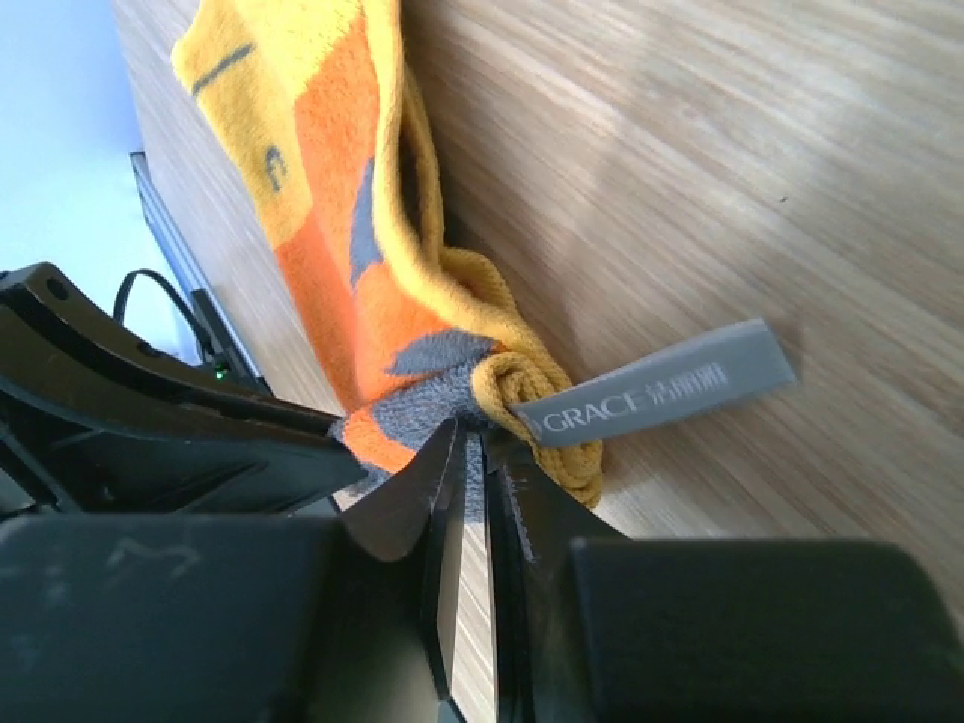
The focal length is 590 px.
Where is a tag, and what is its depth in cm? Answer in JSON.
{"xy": [720, 368], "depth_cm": 10.0}
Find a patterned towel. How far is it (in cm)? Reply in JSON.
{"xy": [303, 86], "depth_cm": 16.7}
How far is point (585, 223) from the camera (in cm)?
12.0
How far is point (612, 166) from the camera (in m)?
0.109
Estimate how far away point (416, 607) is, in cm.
6.9
